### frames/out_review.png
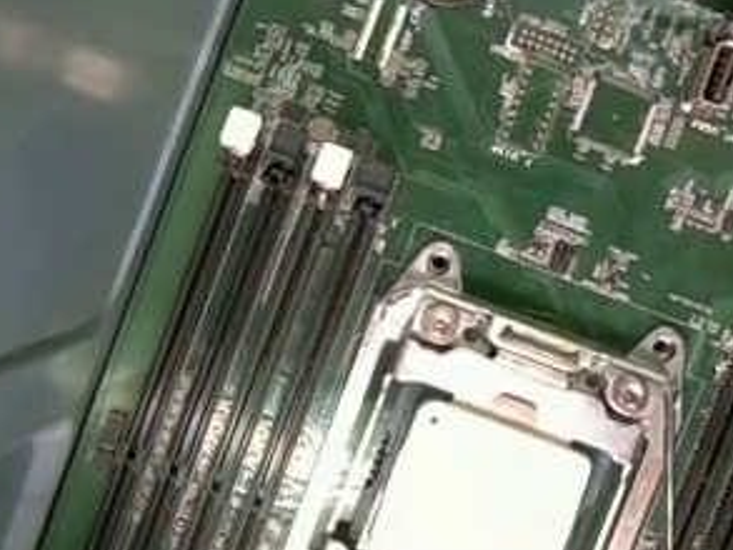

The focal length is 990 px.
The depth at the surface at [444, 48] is 22.4 centimeters.
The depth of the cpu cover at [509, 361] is 22.3 centimeters.
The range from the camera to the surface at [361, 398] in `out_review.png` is 23.0 centimeters.
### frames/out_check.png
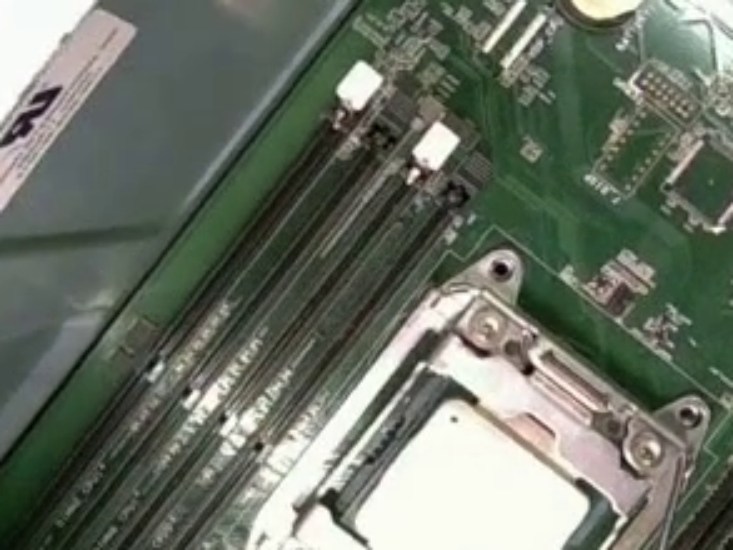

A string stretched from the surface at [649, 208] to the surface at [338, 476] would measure 9.5 centimeters.
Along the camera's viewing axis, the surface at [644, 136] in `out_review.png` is 22.3 centimeters out.
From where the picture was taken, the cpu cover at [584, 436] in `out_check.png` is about 22.2 centimeters away.
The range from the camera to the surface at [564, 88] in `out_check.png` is 22.4 centimeters.
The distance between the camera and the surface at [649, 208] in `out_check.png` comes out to 22.5 centimeters.
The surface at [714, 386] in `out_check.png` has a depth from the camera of 22.7 centimeters.
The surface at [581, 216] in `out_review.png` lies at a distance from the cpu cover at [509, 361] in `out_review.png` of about 3.7 centimeters.
